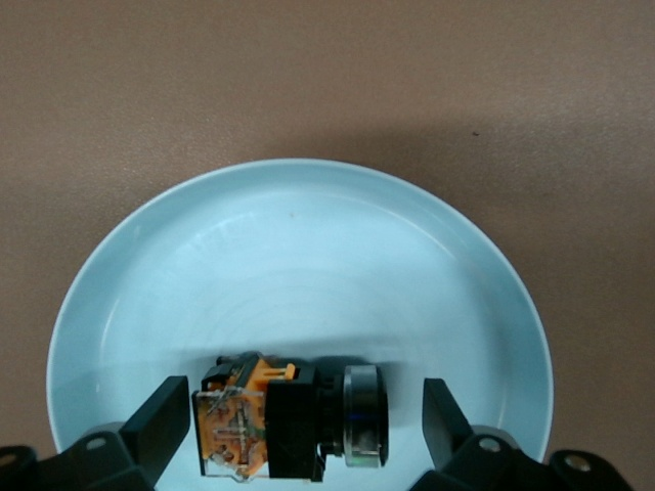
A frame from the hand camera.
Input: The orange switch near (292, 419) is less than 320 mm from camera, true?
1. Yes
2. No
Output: 1
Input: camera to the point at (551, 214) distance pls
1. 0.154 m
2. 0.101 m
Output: 1
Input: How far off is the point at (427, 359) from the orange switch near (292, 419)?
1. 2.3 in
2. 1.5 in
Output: 1
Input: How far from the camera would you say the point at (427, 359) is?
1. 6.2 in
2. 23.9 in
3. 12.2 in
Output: 1
